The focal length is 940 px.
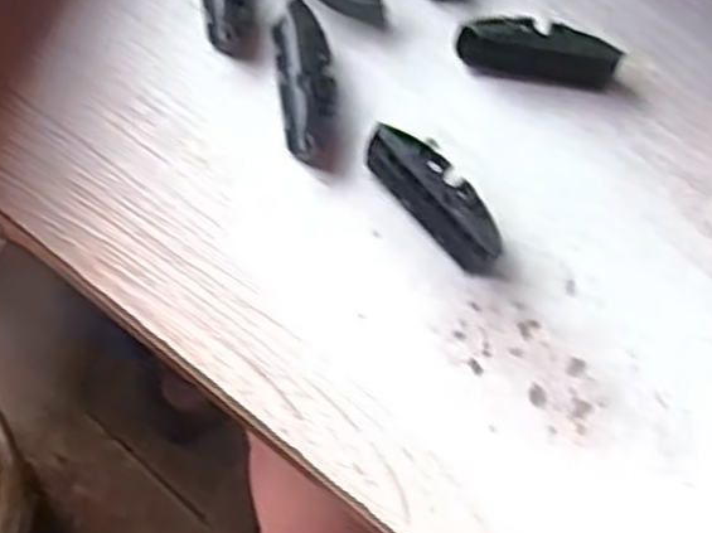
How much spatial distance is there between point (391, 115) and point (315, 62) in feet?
0.13

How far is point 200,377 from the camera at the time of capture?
36.4cm

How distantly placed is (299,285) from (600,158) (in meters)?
0.14

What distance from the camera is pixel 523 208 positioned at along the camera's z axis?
0.40 metres

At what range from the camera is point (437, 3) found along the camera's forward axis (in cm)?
42.5

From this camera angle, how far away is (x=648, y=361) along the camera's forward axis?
0.39 meters

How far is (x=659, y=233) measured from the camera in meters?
0.40

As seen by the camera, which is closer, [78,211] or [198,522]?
[78,211]

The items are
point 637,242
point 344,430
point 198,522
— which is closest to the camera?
point 344,430

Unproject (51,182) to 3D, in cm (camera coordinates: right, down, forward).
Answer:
(-12.6, -3.5, 37.7)

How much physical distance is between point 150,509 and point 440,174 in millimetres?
828

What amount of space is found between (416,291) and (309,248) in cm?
4.7

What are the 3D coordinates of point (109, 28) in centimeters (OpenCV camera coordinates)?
(-10.9, -10.5, 40.2)

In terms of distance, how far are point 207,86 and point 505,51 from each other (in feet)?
0.43

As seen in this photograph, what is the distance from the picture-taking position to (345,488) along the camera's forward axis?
0.35 meters

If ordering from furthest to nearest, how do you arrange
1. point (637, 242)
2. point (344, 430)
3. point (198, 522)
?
1. point (198, 522)
2. point (637, 242)
3. point (344, 430)

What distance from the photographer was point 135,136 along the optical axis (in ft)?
1.27

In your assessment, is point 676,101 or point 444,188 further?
point 676,101

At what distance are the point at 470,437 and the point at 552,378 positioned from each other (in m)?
0.04

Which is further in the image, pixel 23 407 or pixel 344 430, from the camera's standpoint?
pixel 23 407

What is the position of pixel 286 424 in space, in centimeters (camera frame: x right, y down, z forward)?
(-2.7, 6.0, 36.0)

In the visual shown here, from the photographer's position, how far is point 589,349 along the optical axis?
384 millimetres

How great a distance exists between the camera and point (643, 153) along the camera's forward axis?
41.5 cm
